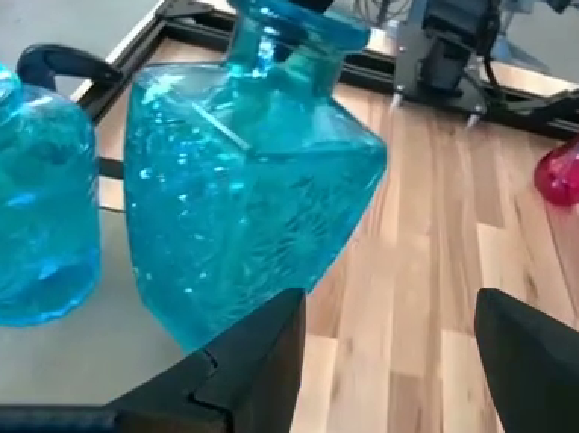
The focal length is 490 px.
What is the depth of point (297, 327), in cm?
9.1
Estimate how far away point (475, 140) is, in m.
0.639
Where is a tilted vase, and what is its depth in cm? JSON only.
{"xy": [244, 199], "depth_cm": 13.3}
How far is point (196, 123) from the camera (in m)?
0.135
